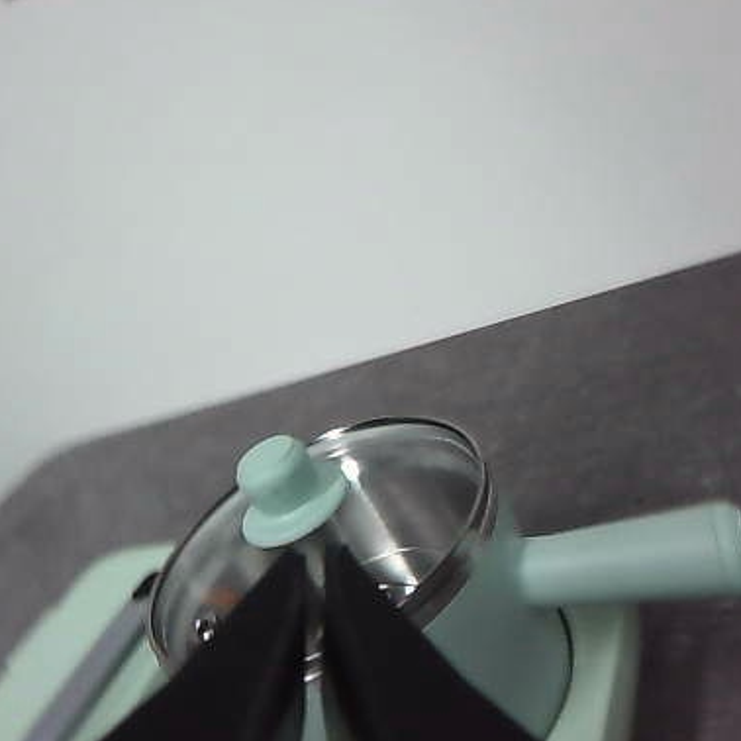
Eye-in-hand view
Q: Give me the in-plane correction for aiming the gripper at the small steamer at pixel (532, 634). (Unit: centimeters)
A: 8.4 centimetres right, 14.4 centimetres down
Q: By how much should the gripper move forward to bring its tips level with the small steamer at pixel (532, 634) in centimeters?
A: 17.1 centimetres
